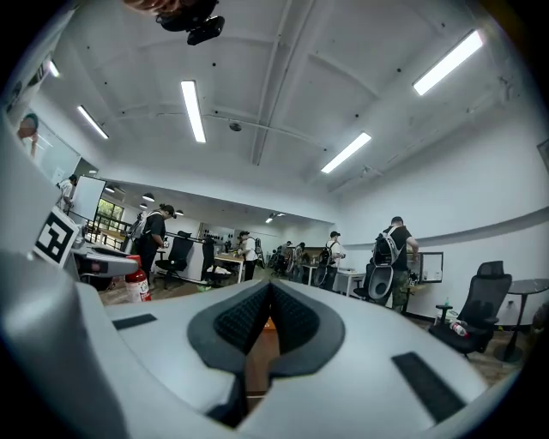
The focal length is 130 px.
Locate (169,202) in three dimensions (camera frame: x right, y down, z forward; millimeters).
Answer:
(-4471, -606, 4676)

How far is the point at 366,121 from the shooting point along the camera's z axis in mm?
1701

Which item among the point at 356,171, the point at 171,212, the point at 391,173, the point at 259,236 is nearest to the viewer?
the point at 171,212

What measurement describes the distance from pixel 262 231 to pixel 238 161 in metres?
3.062

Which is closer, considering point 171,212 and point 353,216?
point 171,212

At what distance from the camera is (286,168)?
11.983 ft

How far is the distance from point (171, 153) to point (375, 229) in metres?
5.729

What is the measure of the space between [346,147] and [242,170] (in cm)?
259.6

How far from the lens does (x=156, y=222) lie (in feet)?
4.958

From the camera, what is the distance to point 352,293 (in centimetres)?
274.3

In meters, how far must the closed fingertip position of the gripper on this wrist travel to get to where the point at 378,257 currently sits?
2.070

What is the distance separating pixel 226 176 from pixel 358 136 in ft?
10.012

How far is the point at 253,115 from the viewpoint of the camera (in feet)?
7.119

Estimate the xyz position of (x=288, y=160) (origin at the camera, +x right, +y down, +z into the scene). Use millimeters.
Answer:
(404, -1513, 3315)

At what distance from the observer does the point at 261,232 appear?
544.5 cm

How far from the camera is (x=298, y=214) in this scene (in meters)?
3.566

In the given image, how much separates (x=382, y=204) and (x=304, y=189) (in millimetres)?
2107

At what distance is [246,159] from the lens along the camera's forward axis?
3.467 m

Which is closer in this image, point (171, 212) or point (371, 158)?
point (171, 212)

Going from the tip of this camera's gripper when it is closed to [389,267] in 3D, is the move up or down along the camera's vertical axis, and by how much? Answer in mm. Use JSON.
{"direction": "down", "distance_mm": 587}

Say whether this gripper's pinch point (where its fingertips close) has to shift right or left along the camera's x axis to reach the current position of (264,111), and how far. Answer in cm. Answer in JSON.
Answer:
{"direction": "left", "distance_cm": 16.1}

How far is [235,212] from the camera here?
5371 millimetres

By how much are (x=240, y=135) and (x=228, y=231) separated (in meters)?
3.801

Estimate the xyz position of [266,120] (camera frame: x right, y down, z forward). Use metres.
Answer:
(-0.143, -1.902, 2.209)

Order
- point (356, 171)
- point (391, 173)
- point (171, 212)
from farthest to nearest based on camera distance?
point (356, 171) > point (391, 173) > point (171, 212)

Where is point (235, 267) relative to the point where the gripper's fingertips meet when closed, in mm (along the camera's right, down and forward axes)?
(-1378, 1773, 4326)

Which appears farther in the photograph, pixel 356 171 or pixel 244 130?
pixel 356 171
